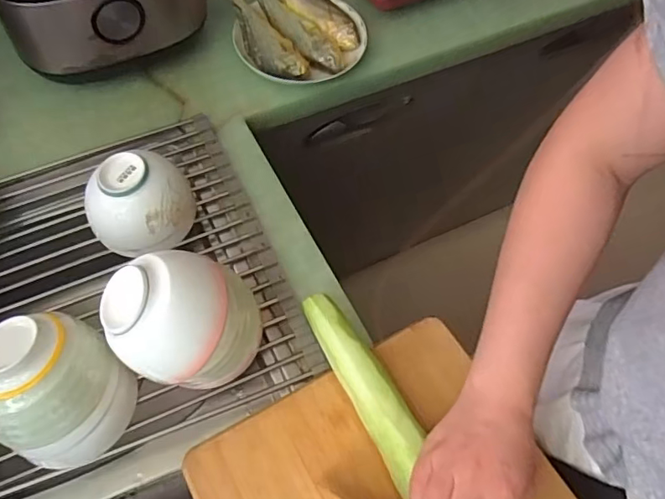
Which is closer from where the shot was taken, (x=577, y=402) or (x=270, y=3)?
(x=577, y=402)

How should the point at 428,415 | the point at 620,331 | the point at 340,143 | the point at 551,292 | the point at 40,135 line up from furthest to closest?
1. the point at 340,143
2. the point at 40,135
3. the point at 428,415
4. the point at 551,292
5. the point at 620,331

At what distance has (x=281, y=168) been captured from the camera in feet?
2.703

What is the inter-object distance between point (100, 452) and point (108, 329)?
12.6 cm

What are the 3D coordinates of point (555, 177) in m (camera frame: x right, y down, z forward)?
(0.155, -0.053, 0.402)

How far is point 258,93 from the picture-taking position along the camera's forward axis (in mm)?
687

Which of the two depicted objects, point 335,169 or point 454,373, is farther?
point 335,169

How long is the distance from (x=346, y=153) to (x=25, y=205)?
0.489 meters

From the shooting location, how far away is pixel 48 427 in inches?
15.85

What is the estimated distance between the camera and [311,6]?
0.736 m

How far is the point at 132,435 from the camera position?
18.76 inches

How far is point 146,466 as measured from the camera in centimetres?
49.7

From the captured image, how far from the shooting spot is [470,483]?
395 millimetres

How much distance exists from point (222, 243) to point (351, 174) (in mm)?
378

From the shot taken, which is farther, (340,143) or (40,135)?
(340,143)

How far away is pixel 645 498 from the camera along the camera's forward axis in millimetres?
356

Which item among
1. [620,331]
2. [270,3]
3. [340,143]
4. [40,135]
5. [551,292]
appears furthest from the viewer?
[340,143]

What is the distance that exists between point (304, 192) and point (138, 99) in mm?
320

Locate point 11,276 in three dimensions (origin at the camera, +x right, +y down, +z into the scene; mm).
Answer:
(-344, 29, 532)

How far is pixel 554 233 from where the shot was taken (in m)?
0.415

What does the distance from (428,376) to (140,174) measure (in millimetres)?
337

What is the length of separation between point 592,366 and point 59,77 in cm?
65.1

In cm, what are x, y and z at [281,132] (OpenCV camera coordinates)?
(-7.7, -17.2, 76.7)
